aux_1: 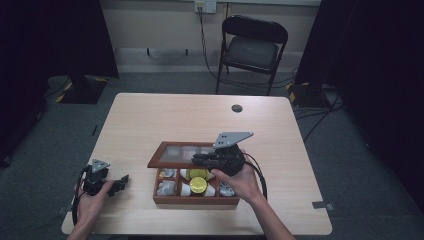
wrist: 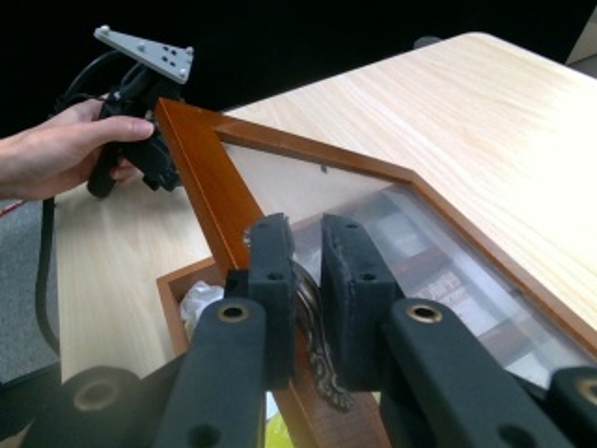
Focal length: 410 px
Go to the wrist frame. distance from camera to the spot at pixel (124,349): 11.4 inches
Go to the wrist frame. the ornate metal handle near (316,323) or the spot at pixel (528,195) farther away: The spot at pixel (528,195)
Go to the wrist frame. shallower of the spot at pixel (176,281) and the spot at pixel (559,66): The spot at pixel (176,281)
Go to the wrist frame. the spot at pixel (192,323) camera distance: 10.2 inches
